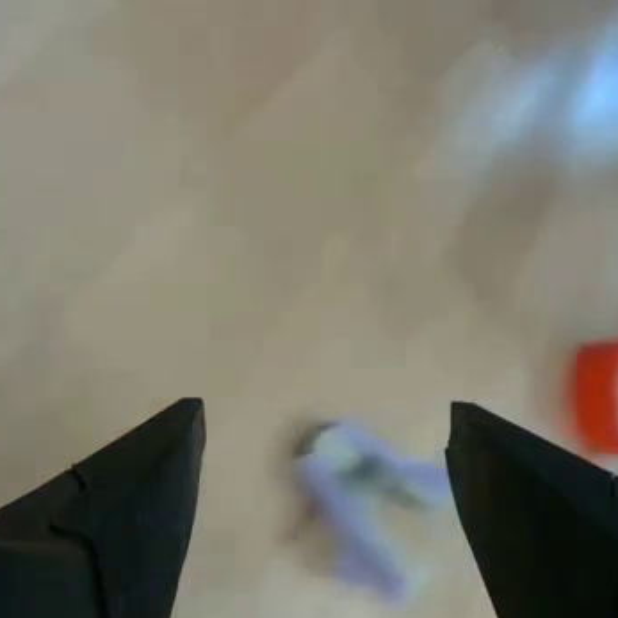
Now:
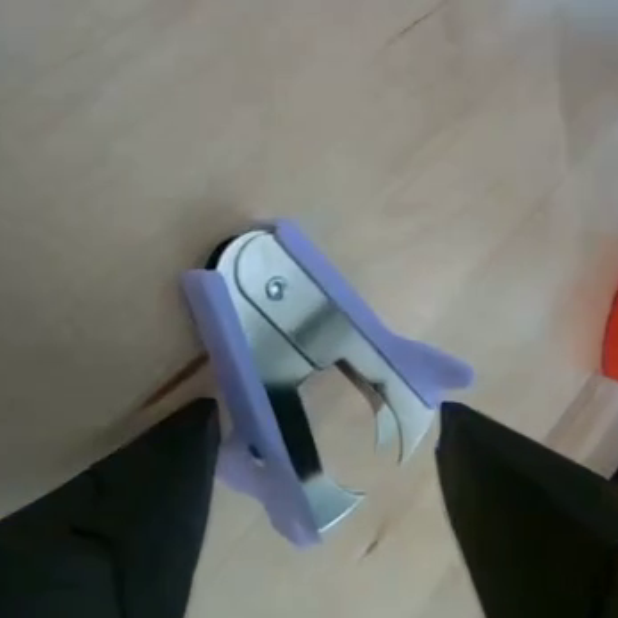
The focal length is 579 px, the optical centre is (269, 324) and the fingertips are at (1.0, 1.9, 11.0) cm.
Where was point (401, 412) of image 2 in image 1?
[435, 504]
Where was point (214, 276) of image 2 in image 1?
[312, 460]
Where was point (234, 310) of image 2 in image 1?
[330, 473]
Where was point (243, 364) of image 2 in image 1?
[339, 504]
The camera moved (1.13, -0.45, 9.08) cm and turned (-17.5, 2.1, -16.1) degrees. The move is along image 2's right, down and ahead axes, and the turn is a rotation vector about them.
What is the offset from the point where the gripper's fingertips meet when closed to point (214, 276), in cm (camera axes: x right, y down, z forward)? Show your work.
In image 1: (312, 460)
Lens distortion: small
With the camera's turn undone = (312, 460) rotated by (17.5, -2.1, 16.1) degrees = (276, 286)
Shift in x = 276 - 214 = 62 px
Pixels from centre = 276 - 269 = 7 px
Depth = (focal length × move right - pixels from centre × move ahead) / shift = (579 × 1.13 - 7 × 9.08) / 62 = (654.27 - 63.56) / 62 = 590.71 / 62 = 9.5 cm
Right of the camera = (x - centre x) × depth / focal length = (214 - 269) × 9.5 / 579 = -0.9 cm
Down from the camera = (y - centre y) × depth / focal length = (276 - 324) × 9.5 / 579 = -0.8 cm
Offset = (right, down, depth) - fingertips = (-0.9, -0.8, 9.5) - (1.0, 1.9, 11.0) = (-1.9, -2.7, -1.5) cm
Is that point where the fingertips would close? no
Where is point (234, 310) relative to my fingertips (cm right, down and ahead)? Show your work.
In image 1: (330, 473)
Lens distortion: small
With the camera's turn undone = (330, 473) rotated by (17.5, -2.1, 16.1) degrees = (289, 303)
Shift in x = 289 - 234 = 55 px
Pixels from centre = 289 - 269 = 20 px
Depth = (focal length × move right - pixels from centre × move ahead) / shift = (579 × 1.13 - 20 × 9.08) / 55 = (654.27 - 181.6) / 55 = 472.67 / 55 = 8.6 cm
Right of the camera = (x - centre x) × depth / focal length = (234 - 269) × 8.6 / 579 = -0.5 cm
Down from the camera = (y - centre y) × depth / focal length = (310 - 324) × 8.6 / 579 = -0.2 cm
Offset = (right, down, depth) - fingertips = (-0.5, -0.2, 8.6) - (1.0, 1.9, 11.0) = (-1.5, -2.1, -2.4) cm
Is that point where the fingertips would close? no
